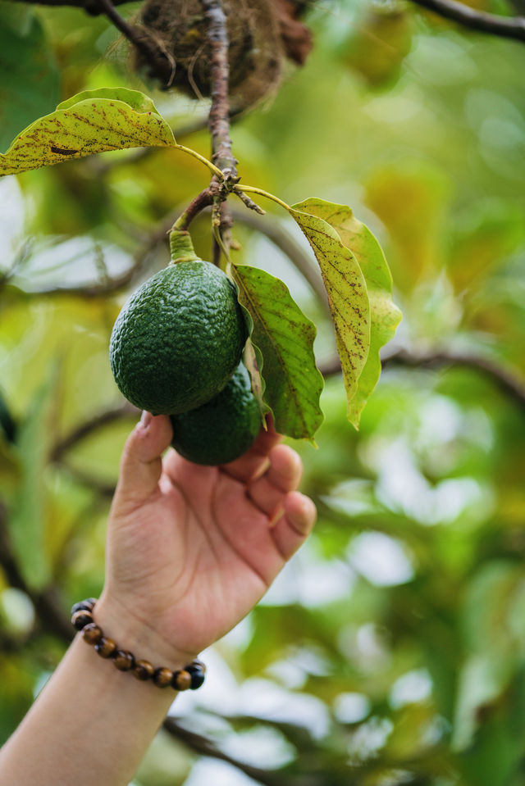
Question: will need to grip the green avocado @ [178, 338], how wide is it
Give it in centimetres. Round it.
Answer: 8 cm.

Question: Which has the larger distance to the camera, the green avocado @ [178, 338] or the beaded bracelet @ [127, 658]?
Answer: The beaded bracelet.

Question: How long is the beaded bracelet @ [127, 658], as best you can tell, in centimetres? Round it.
Answer: 8 cm.

Question: How far is the second avocado @ [220, 424] from where the picture was taken, in centimetres? Round it.
Answer: 57 cm.

